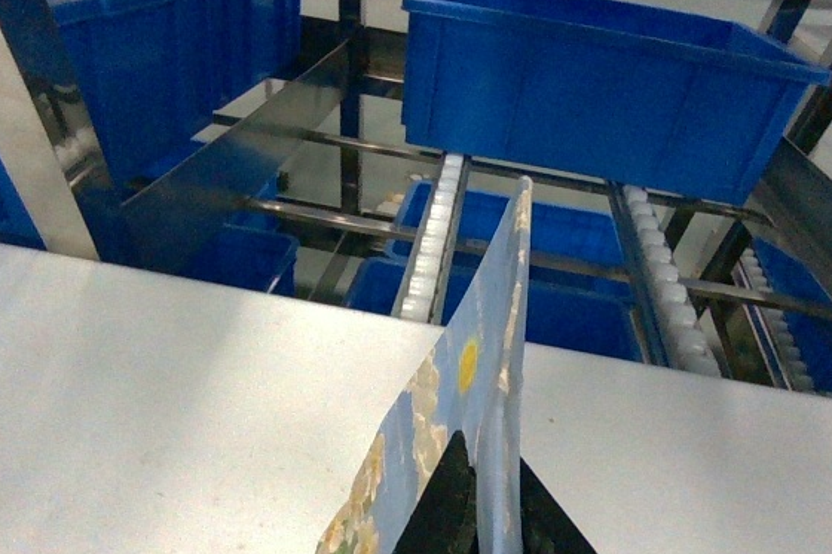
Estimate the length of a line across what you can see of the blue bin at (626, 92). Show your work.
True size ~ 43.7 cm
Edge pixels: (407, 51), (785, 123)
Size in pixels = sqrt((785 - 407)**2 + (123 - 51)**2) = 385 px
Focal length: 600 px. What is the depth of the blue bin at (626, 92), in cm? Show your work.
Distance from the camera = focal length * true size / size in pixels = 600 * 43.7 / 385 = 68.1 cm
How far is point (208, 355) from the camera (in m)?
0.35
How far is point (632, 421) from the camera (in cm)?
34.8
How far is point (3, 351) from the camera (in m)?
0.34
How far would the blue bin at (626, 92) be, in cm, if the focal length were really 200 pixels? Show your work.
Distance from the camera = focal length * true size / size in pixels = 200 * 43.7 / 385 = 22.7 cm
